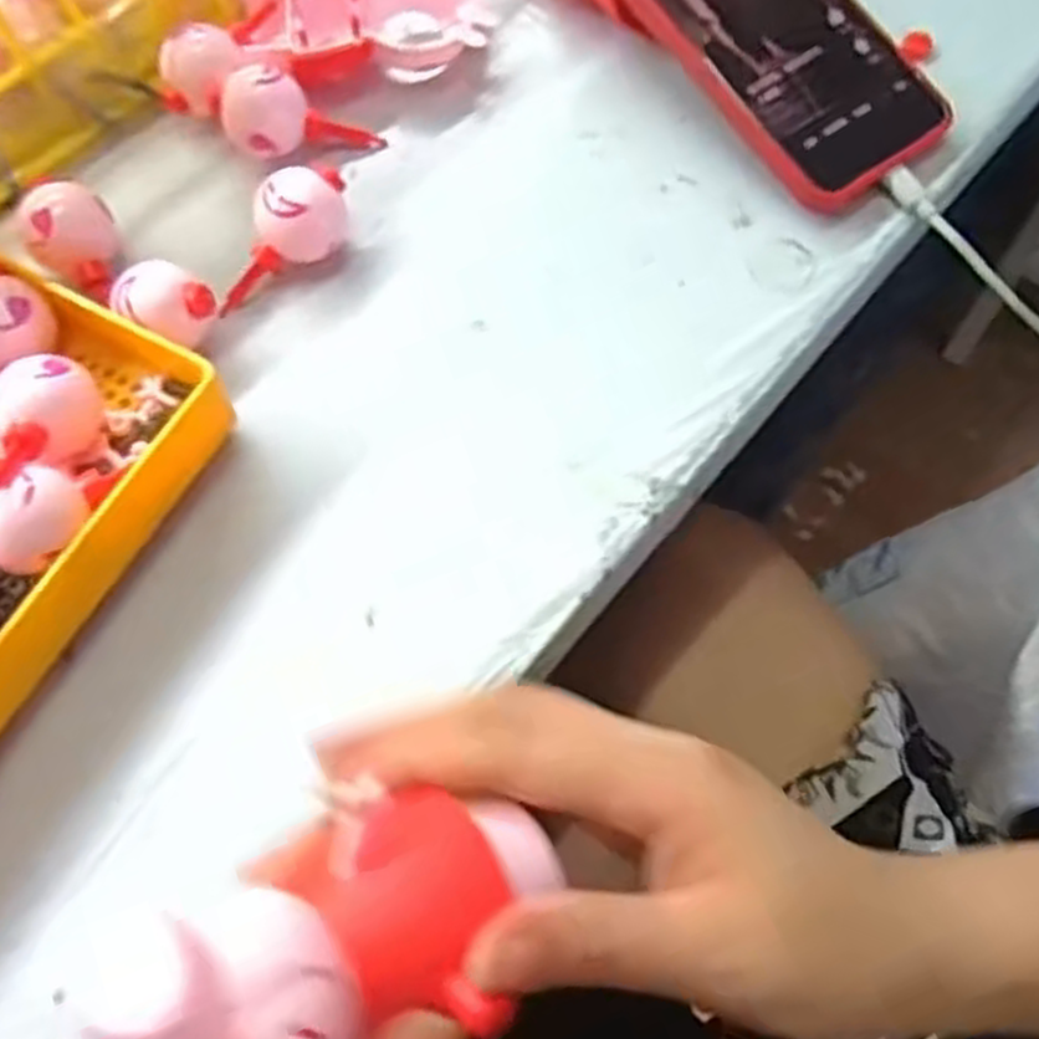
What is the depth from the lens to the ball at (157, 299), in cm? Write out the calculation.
Opposite edges: (117, 276), (213, 325)
True span parallel to the image plane ≈ 4.0 cm
Apparent span = sqrt((213 - 117)^2 + (325 - 276)^2) = 108 px
Focal length ≈ 990 px
Depth = focal length * true span / apparent span = 990 * 4.0 / 108 = 36.7 cm
